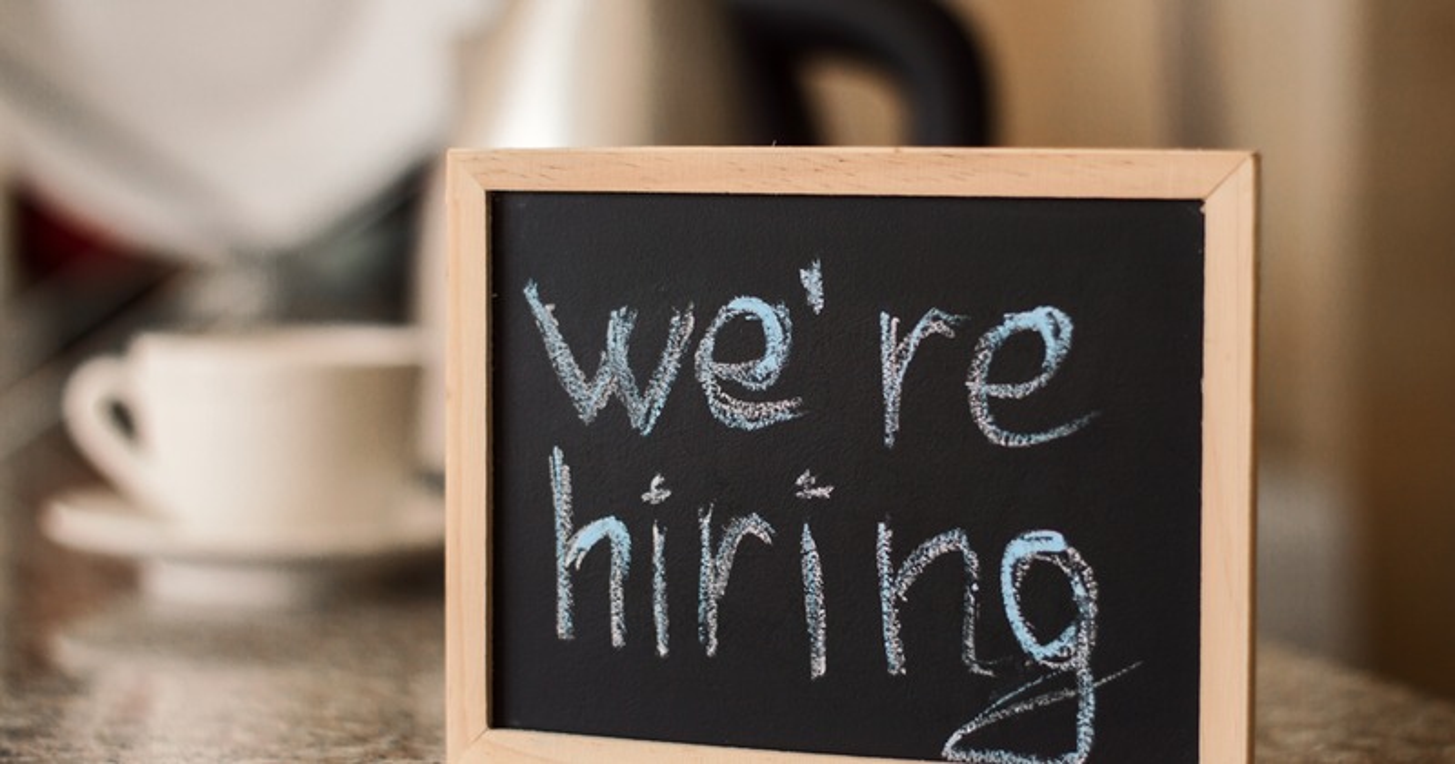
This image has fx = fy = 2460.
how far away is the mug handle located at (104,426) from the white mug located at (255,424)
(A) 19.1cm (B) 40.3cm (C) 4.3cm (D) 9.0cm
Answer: D
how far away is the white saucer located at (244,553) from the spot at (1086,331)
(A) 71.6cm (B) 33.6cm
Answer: B
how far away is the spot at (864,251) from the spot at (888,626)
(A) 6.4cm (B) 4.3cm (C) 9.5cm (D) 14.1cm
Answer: C
